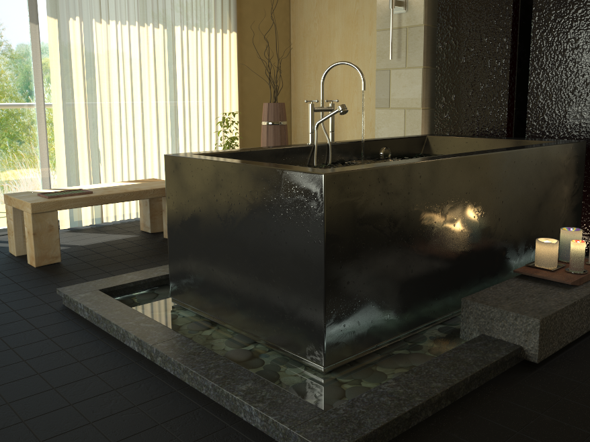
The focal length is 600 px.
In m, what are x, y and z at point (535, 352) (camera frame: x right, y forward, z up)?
(0.89, 2.22, -0.48)

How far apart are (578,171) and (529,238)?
617 mm

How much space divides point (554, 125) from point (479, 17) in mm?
922

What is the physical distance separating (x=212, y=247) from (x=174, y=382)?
64 cm

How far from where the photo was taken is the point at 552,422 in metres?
1.89

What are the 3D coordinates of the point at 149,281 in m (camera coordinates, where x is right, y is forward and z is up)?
(-0.76, 3.14, -0.32)

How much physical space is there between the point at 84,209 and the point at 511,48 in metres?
3.39

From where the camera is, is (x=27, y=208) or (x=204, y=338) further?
(x=27, y=208)

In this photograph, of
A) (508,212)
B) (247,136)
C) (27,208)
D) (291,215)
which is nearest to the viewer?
(291,215)

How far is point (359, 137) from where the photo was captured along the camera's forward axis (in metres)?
5.46

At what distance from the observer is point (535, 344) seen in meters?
2.22

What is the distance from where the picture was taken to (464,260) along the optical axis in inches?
106

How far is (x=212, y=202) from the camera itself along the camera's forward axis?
2.55 metres

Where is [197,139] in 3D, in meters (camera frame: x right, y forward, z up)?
(-0.88, 5.36, 0.74)

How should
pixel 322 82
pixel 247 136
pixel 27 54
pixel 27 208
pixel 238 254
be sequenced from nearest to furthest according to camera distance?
1. pixel 238 254
2. pixel 322 82
3. pixel 27 208
4. pixel 27 54
5. pixel 247 136

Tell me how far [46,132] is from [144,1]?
4.37 feet

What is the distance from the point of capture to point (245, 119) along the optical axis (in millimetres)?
5721

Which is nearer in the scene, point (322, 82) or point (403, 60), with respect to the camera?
point (322, 82)

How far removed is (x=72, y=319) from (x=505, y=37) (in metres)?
3.20

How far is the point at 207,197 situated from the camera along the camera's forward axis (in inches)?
101

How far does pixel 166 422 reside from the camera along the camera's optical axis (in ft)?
6.24

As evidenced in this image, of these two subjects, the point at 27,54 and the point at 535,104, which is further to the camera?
the point at 27,54

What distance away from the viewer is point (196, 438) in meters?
1.81
